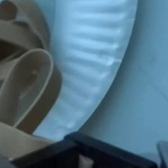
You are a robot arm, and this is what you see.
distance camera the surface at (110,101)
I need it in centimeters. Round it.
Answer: Looks like 26 centimeters.
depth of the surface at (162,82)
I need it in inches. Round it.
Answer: Depth: 10 inches.
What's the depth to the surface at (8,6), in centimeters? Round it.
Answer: 21 centimeters from the camera.
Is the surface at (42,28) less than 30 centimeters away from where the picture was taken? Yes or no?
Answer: yes
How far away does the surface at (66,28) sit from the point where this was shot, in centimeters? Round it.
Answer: It's 23 centimeters away.
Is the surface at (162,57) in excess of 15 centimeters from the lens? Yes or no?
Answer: yes
